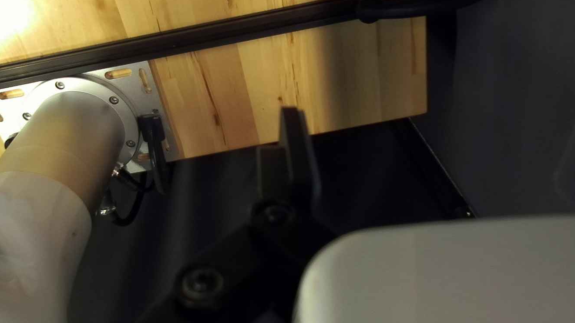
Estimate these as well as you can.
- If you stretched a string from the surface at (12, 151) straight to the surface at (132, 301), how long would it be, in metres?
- Roughly 0.272 metres in a straight line.
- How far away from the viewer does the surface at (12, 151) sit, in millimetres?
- Maybe 367 millimetres.
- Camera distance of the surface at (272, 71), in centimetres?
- Somewhere near 48.2 centimetres.
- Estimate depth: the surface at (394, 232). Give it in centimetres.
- Depth: 8.1 centimetres.
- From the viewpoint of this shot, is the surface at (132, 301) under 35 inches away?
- yes
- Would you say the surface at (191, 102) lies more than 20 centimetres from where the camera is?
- yes
